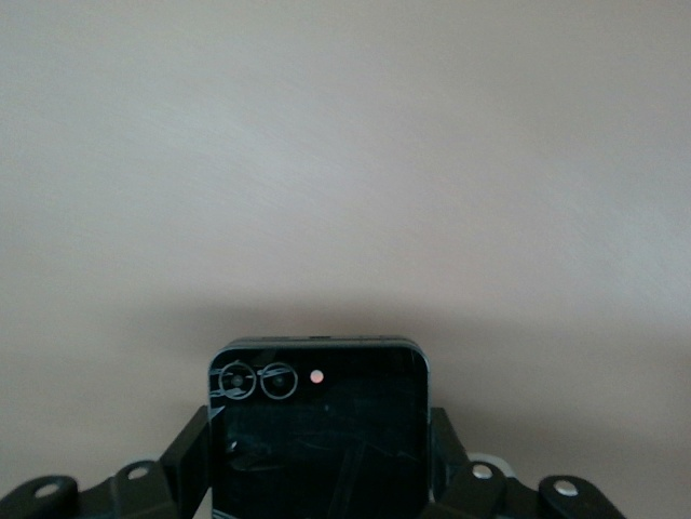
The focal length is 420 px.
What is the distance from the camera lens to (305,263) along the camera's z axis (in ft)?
0.703

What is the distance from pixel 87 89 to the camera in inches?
7.88

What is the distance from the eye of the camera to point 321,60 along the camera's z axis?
0.683 feet

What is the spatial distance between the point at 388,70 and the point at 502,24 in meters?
0.065

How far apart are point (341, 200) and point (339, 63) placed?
6.9cm

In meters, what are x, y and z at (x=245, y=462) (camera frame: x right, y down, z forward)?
(-0.033, 0.063, 0.134)

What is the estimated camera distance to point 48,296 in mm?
205

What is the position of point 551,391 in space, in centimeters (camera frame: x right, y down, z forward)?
(11.2, 7.0, 22.9)

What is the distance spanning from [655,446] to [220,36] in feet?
1.056

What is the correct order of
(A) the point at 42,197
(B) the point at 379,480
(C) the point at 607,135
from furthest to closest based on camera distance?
(C) the point at 607,135
(A) the point at 42,197
(B) the point at 379,480

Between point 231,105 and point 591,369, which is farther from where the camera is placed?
point 591,369

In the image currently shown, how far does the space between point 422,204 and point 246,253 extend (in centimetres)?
9.3

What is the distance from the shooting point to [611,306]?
0.751ft

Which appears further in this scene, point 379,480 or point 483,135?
point 483,135

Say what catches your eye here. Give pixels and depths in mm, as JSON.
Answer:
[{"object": "square phone", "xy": [319, 427], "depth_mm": 134}]

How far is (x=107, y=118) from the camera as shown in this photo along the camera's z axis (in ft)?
0.662

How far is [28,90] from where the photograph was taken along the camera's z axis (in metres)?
0.198

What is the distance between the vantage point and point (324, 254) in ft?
0.704
